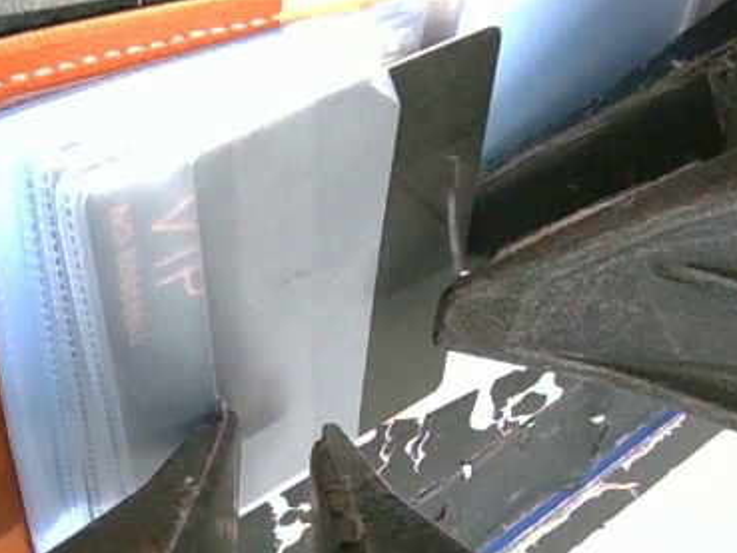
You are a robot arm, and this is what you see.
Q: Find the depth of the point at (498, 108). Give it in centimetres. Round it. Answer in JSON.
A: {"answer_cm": 15}
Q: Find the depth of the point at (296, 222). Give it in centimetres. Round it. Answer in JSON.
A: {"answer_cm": 13}
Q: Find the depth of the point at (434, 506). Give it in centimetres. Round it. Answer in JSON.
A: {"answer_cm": 26}
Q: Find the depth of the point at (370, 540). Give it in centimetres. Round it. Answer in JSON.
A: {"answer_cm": 9}
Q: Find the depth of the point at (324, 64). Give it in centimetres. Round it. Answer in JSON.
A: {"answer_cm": 12}
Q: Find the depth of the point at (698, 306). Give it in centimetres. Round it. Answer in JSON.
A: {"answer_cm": 14}
